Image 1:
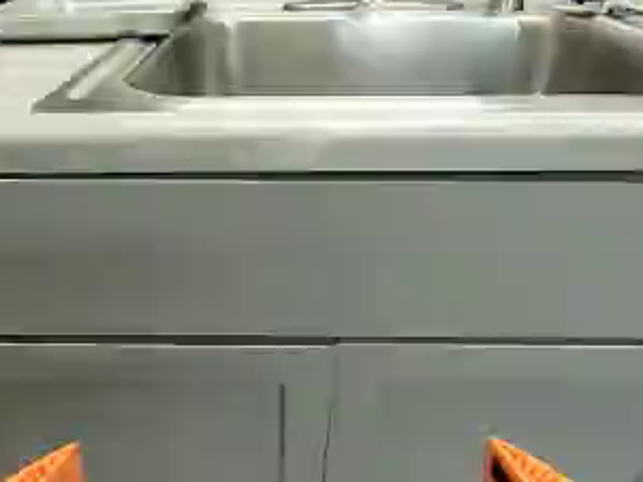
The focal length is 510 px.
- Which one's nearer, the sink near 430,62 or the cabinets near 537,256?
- the cabinets
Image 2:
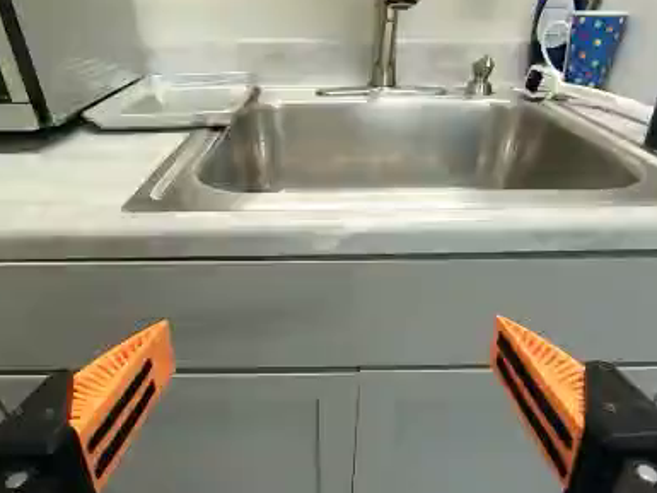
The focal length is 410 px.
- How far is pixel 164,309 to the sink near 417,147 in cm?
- 58.0 cm
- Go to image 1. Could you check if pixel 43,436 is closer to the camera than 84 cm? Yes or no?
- yes
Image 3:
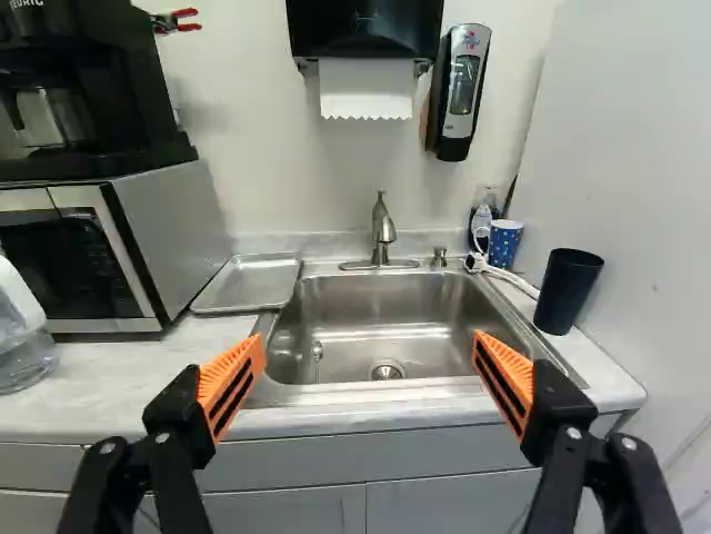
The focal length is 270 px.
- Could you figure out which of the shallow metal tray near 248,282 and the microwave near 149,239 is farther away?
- the shallow metal tray
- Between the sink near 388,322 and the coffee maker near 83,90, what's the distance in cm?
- 87.4 cm
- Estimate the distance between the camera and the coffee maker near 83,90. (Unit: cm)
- 46.6 cm
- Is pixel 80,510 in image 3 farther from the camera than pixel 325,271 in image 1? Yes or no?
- no
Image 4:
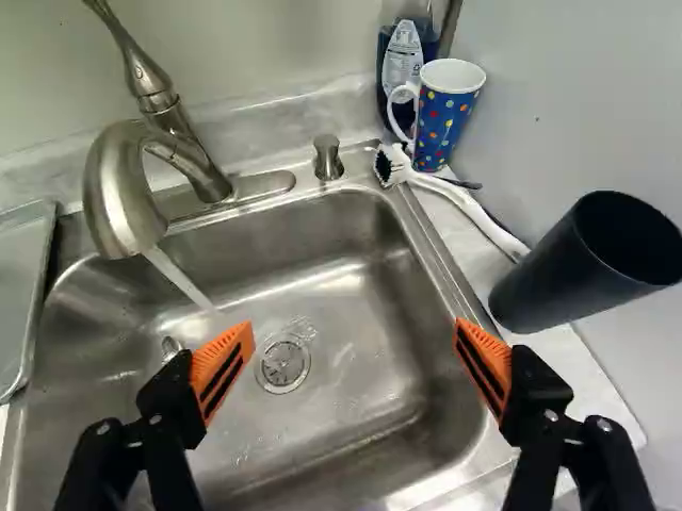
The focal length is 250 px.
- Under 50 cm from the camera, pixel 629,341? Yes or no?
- yes
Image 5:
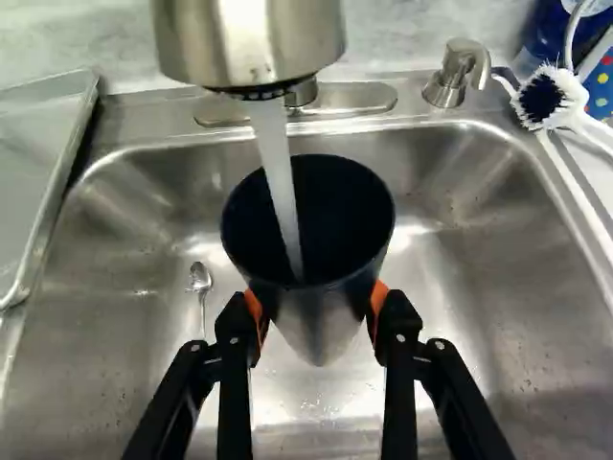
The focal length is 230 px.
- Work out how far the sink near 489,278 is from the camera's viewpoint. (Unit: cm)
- 32.8 cm
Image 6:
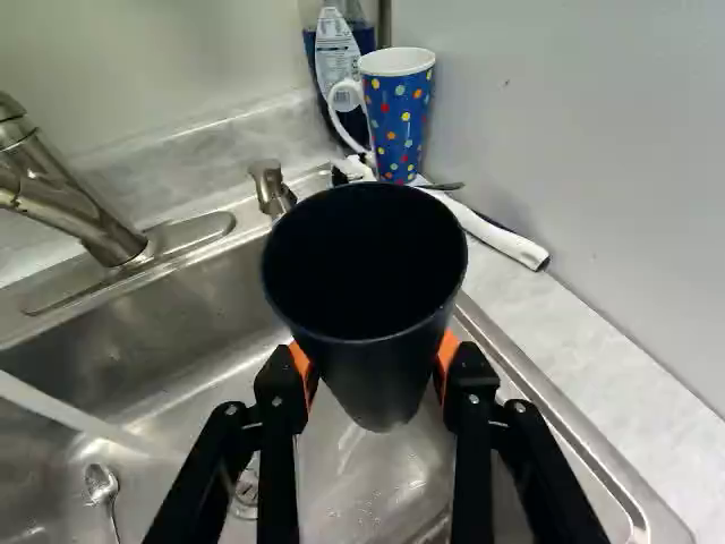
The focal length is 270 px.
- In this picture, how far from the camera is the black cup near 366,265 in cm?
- 16.2 cm
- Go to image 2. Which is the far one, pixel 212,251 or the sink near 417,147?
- the sink near 417,147
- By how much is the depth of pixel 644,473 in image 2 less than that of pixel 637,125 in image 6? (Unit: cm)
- 7.6 cm
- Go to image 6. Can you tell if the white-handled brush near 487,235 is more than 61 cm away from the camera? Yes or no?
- no
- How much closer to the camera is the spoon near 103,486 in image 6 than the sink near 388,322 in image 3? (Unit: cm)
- 52.1 cm
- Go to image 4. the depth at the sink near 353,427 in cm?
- 44.5 cm
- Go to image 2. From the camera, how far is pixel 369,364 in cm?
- 46.2 cm
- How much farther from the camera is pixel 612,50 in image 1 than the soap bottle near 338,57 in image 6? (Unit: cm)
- 36.1 cm
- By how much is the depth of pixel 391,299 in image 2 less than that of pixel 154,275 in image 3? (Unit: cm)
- 10.8 cm
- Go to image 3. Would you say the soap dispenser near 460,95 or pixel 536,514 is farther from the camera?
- the soap dispenser near 460,95
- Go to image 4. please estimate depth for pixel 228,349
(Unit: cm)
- 14.8 cm
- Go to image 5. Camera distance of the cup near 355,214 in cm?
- 15.0 cm
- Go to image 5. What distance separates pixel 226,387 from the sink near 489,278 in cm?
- 37.0 cm
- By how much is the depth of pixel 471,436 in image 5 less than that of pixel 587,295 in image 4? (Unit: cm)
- 12.6 cm
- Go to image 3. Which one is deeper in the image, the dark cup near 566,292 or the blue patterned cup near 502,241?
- the blue patterned cup
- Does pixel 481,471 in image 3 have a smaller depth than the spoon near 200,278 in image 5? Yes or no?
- no
